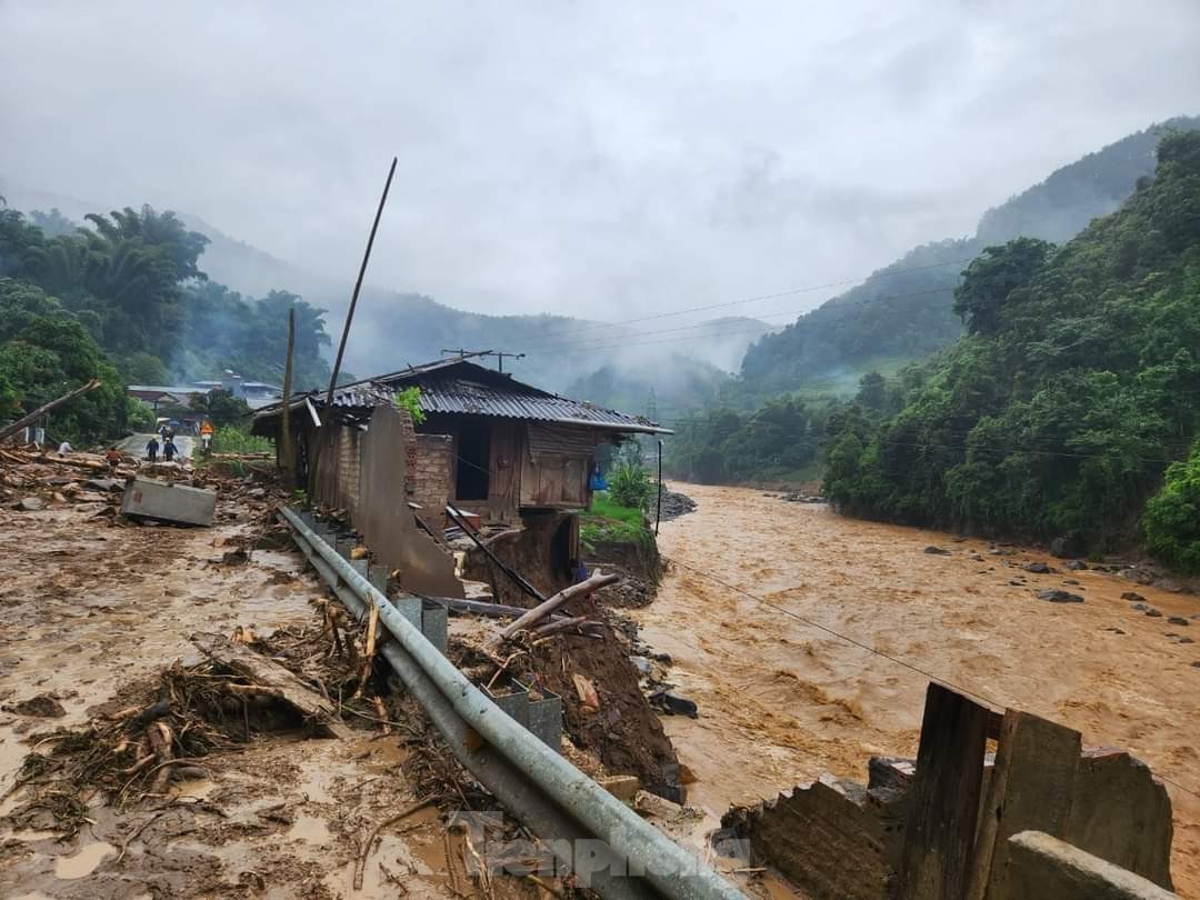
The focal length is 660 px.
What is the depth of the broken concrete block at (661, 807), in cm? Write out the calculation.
Endpoints: (635, 797), (680, 816)
True span ≈ 20.8 cm
Span in the image = sqrt((680 - 635)^2 + (816 - 797)^2) = 49 px
Distance = focal length * true span / span in the image = 660 * 20.8 / 49 = 280.2 cm
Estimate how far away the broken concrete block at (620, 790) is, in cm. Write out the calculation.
Endpoints: (598, 782), (640, 782)
True span ≈ 15.7 cm
Span in the image = 640 - 598 = 42 px
Distance = focal length * true span / span in the image = 660 * 15.7 / 42 = 246.7 cm
